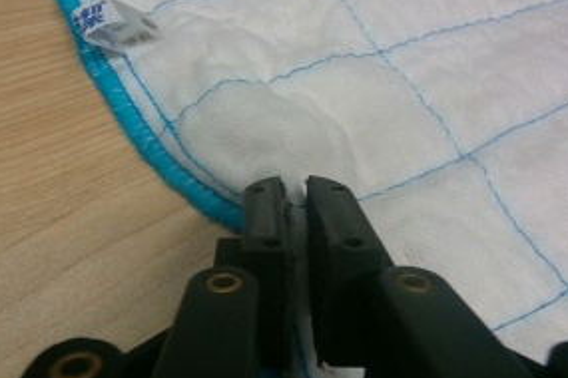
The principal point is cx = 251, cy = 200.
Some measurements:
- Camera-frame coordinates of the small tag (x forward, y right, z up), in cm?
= (13.6, -4.3, 5.5)
